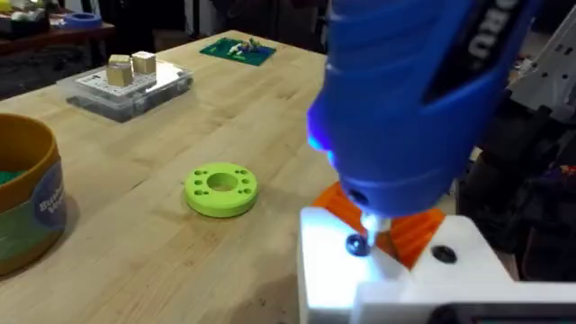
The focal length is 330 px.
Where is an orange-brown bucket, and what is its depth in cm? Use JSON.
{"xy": [22, 202], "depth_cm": 26.9}
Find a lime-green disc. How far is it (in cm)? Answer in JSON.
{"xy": [220, 187], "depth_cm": 41.8}
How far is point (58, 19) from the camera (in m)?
1.214
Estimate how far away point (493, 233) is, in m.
0.407
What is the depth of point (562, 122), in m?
0.334
